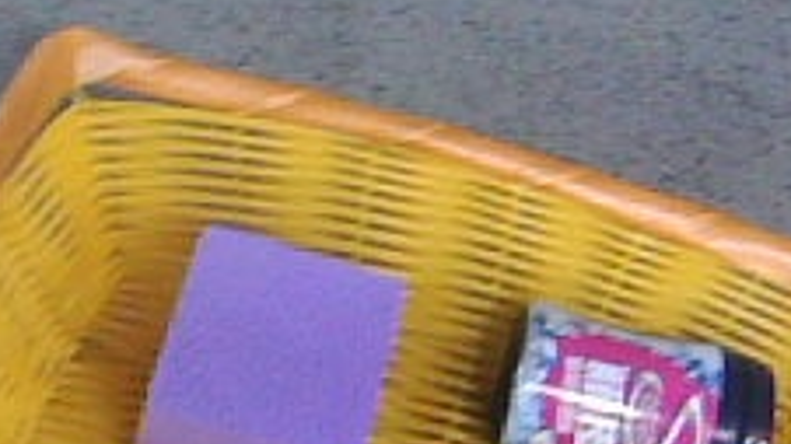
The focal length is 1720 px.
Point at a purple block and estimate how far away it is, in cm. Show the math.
Location: (281, 330)
Endpoints: (166, 347), (377, 411)
Span in pixels = √((377 − 166)² + (411 − 347)²) = 220 px
Actual span ≈ 6.0 cm
Depth = focal length × actual span ÷ span in pixels = 1720 × 6.0 ÷ 220 = 46.9 cm
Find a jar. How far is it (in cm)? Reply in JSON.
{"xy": [670, 417], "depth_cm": 49.9}
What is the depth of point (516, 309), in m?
0.545
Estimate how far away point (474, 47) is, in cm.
62.9
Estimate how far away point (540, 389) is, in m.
0.499
